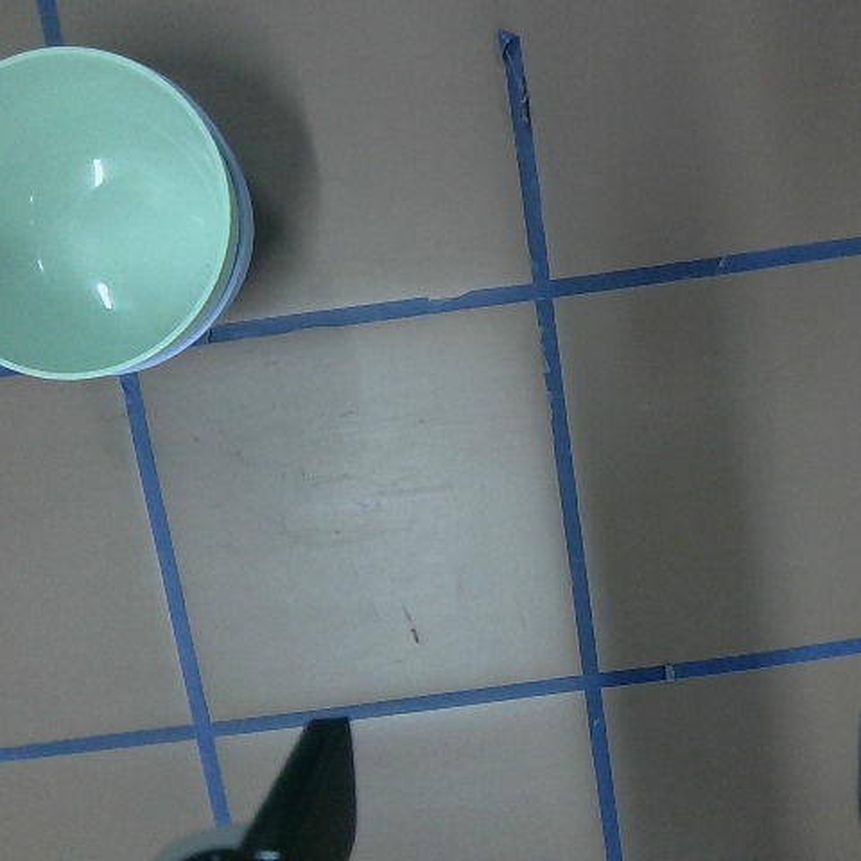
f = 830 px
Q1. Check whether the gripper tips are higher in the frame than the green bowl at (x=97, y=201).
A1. No.

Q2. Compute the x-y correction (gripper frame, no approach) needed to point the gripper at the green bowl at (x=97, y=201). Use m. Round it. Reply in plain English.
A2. The sideways and vertical offset from the gripper's axis to the green bowl at (x=97, y=201) is 0.25 m to the left and 0.15 m up.

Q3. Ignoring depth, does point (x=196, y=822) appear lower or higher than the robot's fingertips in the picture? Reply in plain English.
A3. Point (x=196, y=822) is lower in the picture.

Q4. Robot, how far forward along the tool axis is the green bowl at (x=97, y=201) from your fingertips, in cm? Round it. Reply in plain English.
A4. The green bowl at (x=97, y=201) lies ahead of the gripper tips, along the gripper axis, by 30 cm.

